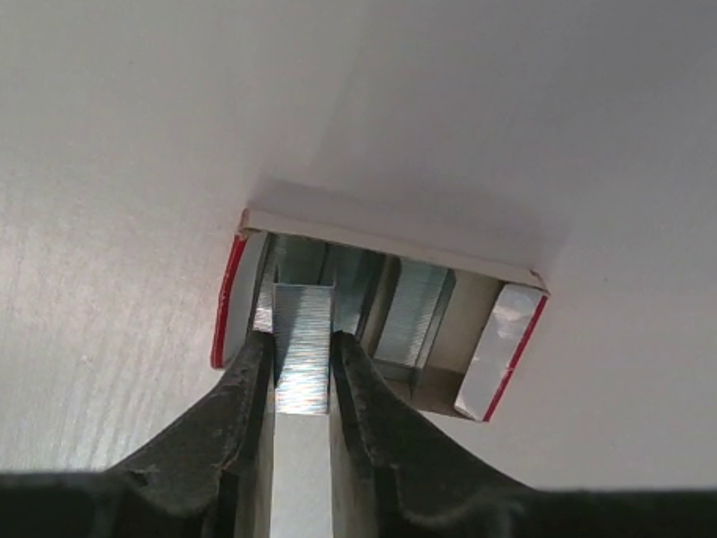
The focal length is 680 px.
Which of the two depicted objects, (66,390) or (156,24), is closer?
(156,24)

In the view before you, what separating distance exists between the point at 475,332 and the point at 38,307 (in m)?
0.10

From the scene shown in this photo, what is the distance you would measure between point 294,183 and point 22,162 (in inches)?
2.31

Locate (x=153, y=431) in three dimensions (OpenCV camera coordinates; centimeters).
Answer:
(-5.5, 4.3, 17.7)

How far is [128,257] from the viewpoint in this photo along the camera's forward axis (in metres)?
0.15

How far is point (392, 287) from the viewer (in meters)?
0.15

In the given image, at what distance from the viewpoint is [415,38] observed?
5.15 inches

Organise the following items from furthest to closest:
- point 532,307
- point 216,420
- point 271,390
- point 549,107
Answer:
point 532,307
point 549,107
point 271,390
point 216,420

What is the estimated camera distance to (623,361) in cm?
16.9

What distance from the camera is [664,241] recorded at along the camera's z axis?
15.3 cm

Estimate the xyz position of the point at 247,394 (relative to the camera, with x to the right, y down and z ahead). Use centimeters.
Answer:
(-1.7, 1.9, 10.3)

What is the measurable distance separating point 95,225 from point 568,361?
0.12 meters

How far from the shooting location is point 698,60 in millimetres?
135

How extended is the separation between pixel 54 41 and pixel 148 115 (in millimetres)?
23

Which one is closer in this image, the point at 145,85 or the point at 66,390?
the point at 145,85

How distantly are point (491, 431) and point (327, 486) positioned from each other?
0.156 ft

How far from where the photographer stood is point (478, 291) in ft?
0.52

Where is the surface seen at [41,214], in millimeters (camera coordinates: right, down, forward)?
(-71, -12, 146)

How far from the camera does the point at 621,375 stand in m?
0.17

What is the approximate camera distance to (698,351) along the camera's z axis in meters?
0.17

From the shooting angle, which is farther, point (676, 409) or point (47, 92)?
point (676, 409)

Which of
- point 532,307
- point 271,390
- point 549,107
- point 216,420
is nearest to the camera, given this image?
point 216,420

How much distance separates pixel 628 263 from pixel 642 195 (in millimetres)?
16
